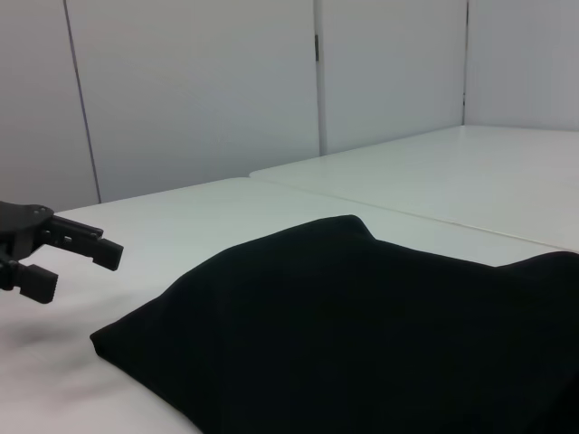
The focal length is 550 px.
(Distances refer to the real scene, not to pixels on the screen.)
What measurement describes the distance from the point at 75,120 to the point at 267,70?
32.5 centimetres

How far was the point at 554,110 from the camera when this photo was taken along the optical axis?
3.562ft

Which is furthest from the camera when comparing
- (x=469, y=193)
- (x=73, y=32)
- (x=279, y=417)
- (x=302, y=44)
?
(x=302, y=44)

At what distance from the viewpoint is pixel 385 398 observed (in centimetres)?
29.1

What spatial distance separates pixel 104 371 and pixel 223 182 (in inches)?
21.64

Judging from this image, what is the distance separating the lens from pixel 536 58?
1.08 meters

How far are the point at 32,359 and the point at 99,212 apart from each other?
0.40 metres

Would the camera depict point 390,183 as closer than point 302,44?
Yes

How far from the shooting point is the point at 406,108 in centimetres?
114.2

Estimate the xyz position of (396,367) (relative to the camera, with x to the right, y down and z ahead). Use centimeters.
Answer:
(5.9, 8.7, 31.9)

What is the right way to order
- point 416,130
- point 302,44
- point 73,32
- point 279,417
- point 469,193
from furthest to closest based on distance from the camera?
point 416,130 → point 302,44 → point 73,32 → point 469,193 → point 279,417

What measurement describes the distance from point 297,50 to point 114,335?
2.350 feet

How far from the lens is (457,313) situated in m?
0.37

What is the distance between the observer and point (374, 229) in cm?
58.1

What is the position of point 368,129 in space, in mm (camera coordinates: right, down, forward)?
(148, -178, 1099)

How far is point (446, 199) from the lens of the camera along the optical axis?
68.1cm

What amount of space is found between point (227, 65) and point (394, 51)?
14.20 inches

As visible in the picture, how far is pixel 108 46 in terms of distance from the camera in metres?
0.83

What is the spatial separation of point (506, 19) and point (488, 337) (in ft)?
3.11

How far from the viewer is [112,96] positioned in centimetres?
85.0

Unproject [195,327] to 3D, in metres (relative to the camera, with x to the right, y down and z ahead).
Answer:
(-0.069, 0.076, 0.383)

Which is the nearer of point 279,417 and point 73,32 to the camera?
point 279,417
